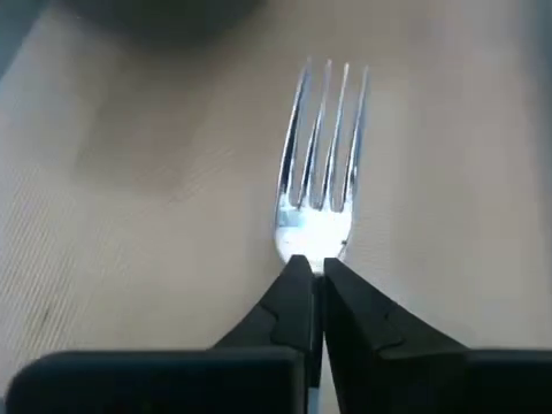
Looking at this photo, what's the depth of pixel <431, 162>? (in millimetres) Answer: 156 millimetres
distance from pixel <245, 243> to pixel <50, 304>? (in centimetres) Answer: 7.0 centimetres
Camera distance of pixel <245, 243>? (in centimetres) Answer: 13.8 centimetres
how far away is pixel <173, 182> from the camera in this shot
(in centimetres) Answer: 14.7 centimetres
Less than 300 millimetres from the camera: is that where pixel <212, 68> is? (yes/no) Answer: yes
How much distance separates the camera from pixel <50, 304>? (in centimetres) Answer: 12.7 centimetres
